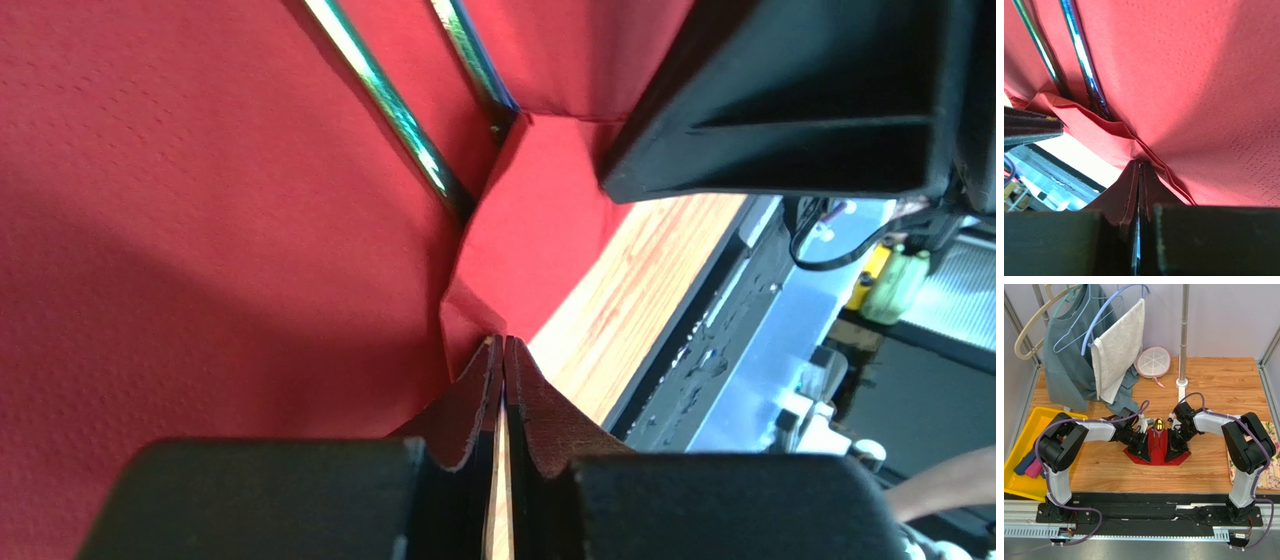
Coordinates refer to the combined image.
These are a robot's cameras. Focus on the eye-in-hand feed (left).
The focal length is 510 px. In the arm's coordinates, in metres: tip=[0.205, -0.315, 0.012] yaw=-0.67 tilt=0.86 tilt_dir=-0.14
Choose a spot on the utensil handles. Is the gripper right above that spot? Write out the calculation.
Utensil handles: at (398, 117)
Spot straight below the gripper: (493, 343)
Offset right in the picture ~ -0.029 m
Offset up in the picture ~ 0.069 m
Picture right, in the arm's axes = (cos(yaw), sin(yaw)) = (cos(-0.67), sin(-0.67)) = (0.784, -0.621)
Picture up, in the arm's axes = (-sin(yaw), cos(yaw)) = (0.621, 0.784)
Move = offset right * picture right + offset up * picture up = -0.029 * (0.784, -0.621) + 0.069 * (0.621, 0.784) = (0.020, 0.072) m
Goal = tip + move = (0.205, -0.315) + (0.020, 0.072) = (0.225, -0.243) m
Distance to move = sqrt(0.020**2 + 0.072**2) = 0.075 m
Lined up (within 0.02 m)? 0.075 >= 0.02, so no
